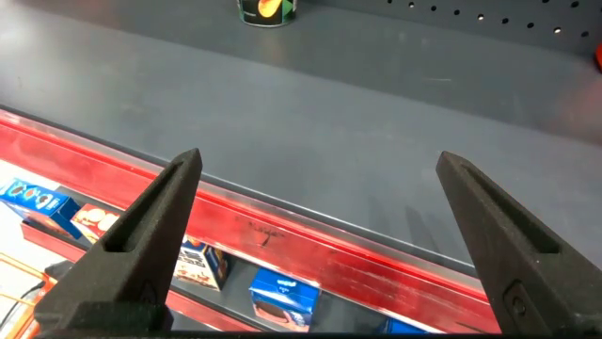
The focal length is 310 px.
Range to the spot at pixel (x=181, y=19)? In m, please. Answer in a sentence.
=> The z-distance from the camera to the spot at pixel (x=181, y=19) is 0.349 m.
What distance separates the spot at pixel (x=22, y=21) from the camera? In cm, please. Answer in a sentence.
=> In this image, the depth of the spot at pixel (x=22, y=21) is roughly 32.9 cm.
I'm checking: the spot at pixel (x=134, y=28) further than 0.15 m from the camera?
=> yes
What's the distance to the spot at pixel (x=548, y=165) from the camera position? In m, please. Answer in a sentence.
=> From the viewpoint of this photo, the spot at pixel (x=548, y=165) is 0.239 m away.
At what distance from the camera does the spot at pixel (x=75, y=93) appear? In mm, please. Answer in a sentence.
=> The estimated depth of the spot at pixel (x=75, y=93) from the camera is 261 mm.
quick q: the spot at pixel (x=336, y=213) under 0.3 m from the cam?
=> yes
